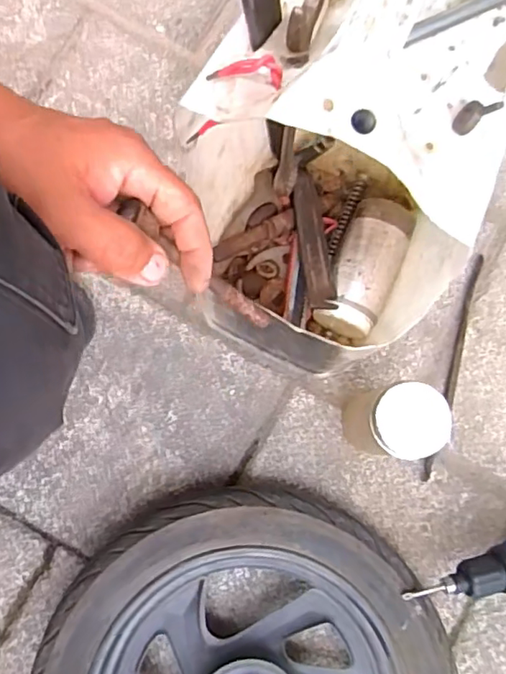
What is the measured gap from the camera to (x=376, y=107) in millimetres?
268

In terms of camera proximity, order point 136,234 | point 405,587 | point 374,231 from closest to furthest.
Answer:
point 136,234 < point 405,587 < point 374,231

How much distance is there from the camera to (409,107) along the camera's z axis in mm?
312

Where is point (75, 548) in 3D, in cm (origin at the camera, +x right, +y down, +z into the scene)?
(-16.9, 20.1, 53.9)

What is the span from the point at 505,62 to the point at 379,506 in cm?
38.8

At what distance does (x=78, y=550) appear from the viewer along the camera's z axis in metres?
0.538

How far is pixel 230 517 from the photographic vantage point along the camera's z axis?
48.2cm

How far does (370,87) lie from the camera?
0.264 metres

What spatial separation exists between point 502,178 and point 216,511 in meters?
0.450

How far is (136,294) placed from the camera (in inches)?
22.69

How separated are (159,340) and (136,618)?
9.88 inches

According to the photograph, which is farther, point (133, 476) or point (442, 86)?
point (133, 476)

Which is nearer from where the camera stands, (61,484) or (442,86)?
(442,86)

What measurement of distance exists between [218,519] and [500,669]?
0.988 ft

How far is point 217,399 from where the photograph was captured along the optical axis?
0.562 metres

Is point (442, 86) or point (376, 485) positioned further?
point (376, 485)

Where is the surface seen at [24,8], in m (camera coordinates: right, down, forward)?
(-0.249, -0.356, 0.617)

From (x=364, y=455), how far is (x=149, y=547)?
22.0 centimetres

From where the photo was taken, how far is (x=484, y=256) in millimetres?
588

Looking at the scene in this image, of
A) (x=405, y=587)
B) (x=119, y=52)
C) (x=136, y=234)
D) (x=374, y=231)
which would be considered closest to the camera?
(x=136, y=234)

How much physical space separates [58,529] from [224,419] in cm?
18.9

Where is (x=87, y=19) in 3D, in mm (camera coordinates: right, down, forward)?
(-180, -345, 617)

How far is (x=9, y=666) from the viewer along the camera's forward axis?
519 mm
